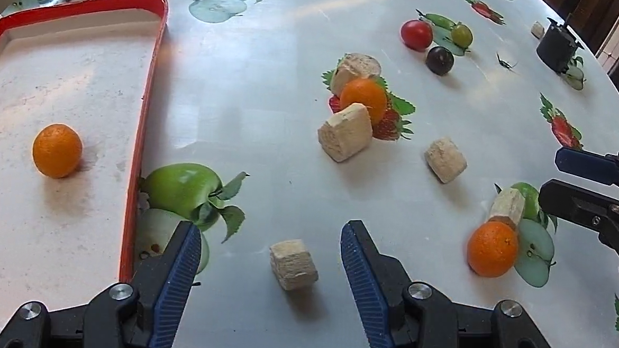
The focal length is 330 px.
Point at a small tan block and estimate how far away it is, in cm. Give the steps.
Pixel: (293, 264)
Opposite edges: (273, 273), (311, 258)
Apparent size = √((311 - 273)² + (273 - 258)²) = 41 px
Actual size ≈ 2.0 cm
Distance from the camera = focal length · actual size / apparent size = 330 · 2.0 / 41 = 16.1 cm
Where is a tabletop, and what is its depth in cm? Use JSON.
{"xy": [265, 35], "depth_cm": 29.2}
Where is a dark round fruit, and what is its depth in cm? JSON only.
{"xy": [438, 60], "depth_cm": 27.5}
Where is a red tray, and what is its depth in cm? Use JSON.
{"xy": [101, 88], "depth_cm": 23.4}
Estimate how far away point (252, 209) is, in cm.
18.8
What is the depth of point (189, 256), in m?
0.102
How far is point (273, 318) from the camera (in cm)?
15.2
